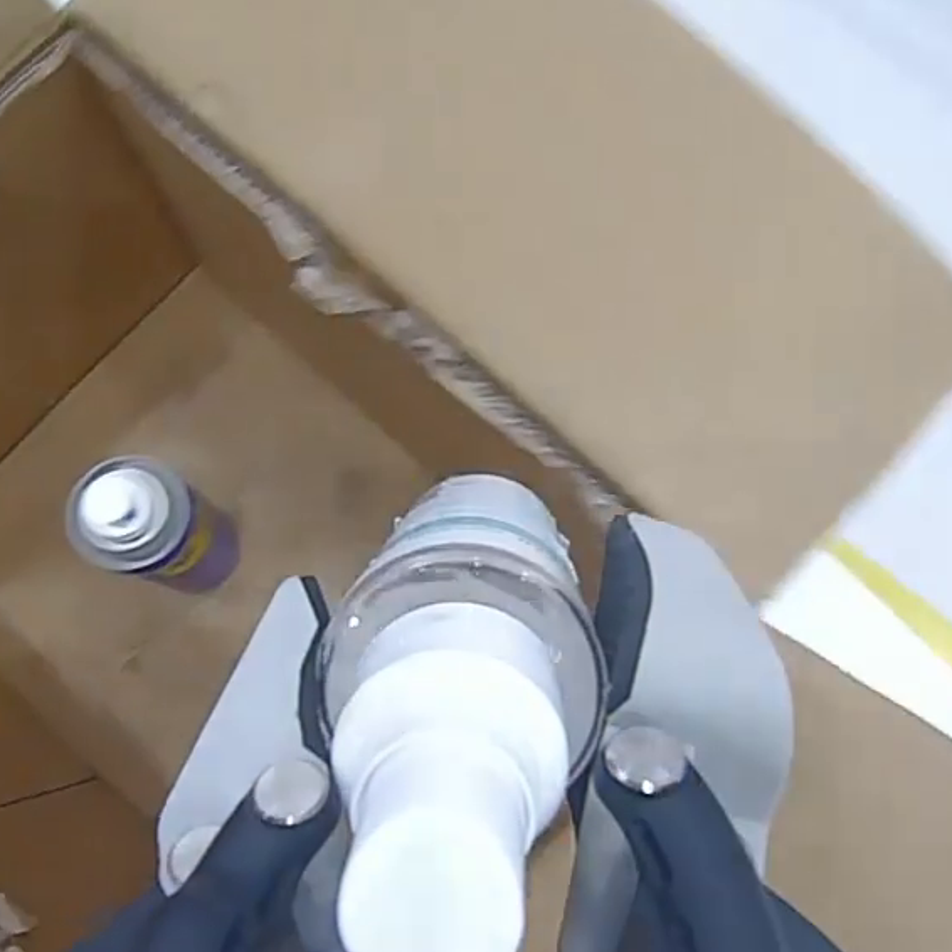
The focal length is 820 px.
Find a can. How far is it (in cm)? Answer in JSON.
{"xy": [138, 520], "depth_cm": 29.3}
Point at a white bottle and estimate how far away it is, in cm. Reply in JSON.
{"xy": [460, 656], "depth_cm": 9.0}
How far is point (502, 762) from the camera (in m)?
0.082
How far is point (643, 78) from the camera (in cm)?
24.6
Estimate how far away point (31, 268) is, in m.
0.325
